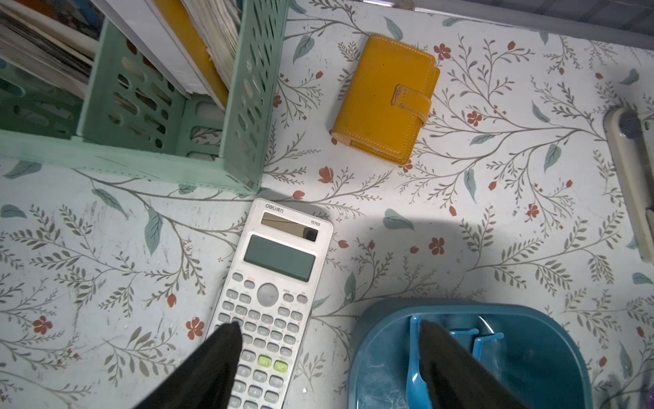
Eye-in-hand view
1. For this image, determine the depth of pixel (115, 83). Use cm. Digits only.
14.5
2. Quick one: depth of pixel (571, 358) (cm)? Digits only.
15.5
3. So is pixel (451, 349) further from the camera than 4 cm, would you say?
Yes.
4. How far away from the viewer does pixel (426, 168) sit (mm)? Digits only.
230
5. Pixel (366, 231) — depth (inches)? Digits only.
8.7
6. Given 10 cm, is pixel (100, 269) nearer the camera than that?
No.
